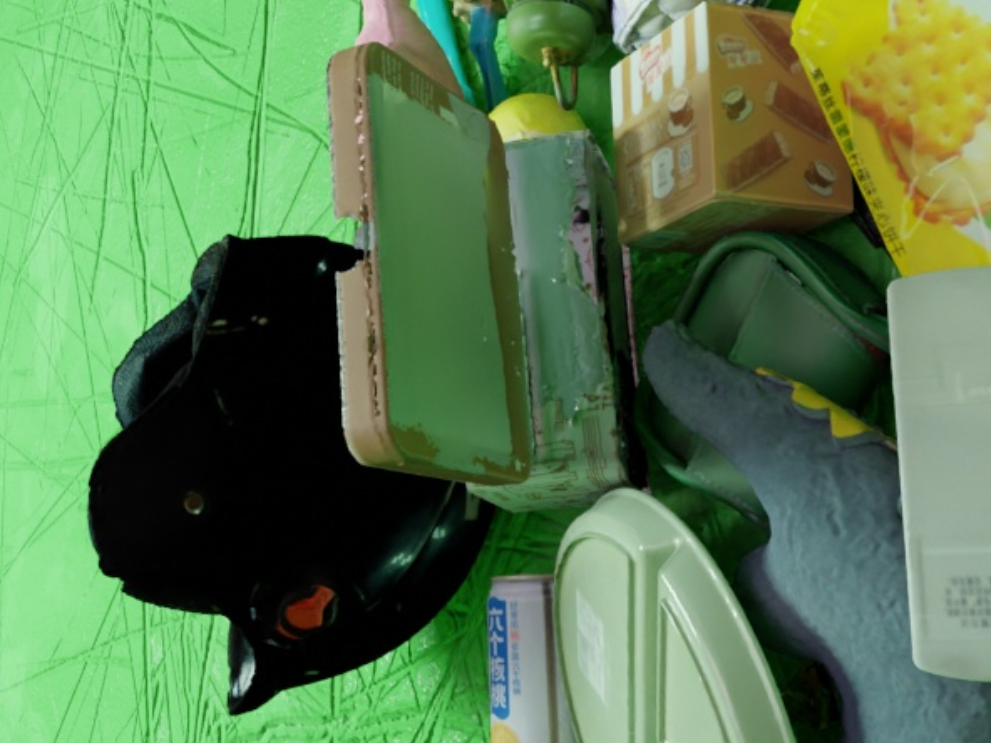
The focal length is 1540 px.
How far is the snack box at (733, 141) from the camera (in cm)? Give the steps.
Opposite edges: (703, 2), (703, 247)
Physical span: about 11.7 cm
Span in the image = 247 - 2 = 245 px
Distance from the camera = focal length * physical span / span in the image = 1540 * 11.7 / 245 = 73.5 cm
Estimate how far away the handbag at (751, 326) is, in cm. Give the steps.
Opposite edges: (827, 246), (706, 493)
Physical span: about 12.8 cm
Span in the image = sqrt((827 - 706)^2 + (493 - 246)^2) = 275 px
Distance from the camera = focal length * physical span / span in the image = 1540 * 12.8 / 275 = 71.7 cm
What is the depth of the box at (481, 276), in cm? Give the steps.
Opposite edges: (340, 52), (638, 480)
Physical span: about 24.4 cm
Span in the image = sqrt((638 - 340)^2 + (480 - 52)^2) = 522 px
Distance from the camera = focal length * physical span / span in the image = 1540 * 24.4 / 522 = 72.0 cm
